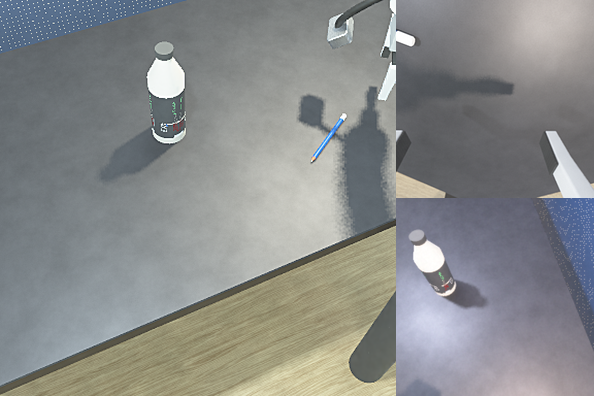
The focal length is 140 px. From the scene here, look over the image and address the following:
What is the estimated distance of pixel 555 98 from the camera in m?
0.17

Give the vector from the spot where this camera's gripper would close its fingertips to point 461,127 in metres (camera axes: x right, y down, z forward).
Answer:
(-0.032, 0.011, 0.086)

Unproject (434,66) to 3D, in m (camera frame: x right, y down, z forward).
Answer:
(-0.061, -0.033, 0.140)

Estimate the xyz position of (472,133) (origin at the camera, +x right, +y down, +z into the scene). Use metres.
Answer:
(-0.033, 0.050, 0.203)

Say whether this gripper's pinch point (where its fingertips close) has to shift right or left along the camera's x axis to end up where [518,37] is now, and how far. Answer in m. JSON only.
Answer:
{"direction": "right", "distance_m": 0.036}

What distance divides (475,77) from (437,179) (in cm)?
25.3

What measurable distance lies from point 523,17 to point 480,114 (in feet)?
0.38

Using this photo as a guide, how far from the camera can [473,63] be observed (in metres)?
0.14

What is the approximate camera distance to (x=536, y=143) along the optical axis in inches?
8.71

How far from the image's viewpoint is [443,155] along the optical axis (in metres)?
0.23

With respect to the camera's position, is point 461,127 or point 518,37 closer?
point 518,37

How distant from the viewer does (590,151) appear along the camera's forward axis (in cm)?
23.9

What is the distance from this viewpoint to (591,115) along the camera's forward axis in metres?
0.19

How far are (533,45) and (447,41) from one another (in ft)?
0.26

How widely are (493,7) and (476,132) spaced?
0.15m

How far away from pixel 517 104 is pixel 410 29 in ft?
0.43

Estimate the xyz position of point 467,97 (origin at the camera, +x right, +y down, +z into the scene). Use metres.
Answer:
(-0.032, -0.002, 0.164)

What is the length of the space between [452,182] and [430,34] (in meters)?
0.29

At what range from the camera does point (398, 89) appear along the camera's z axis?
0.506 feet

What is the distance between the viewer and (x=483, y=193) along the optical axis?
33.2 cm

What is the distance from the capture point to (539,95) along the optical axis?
16.6 centimetres
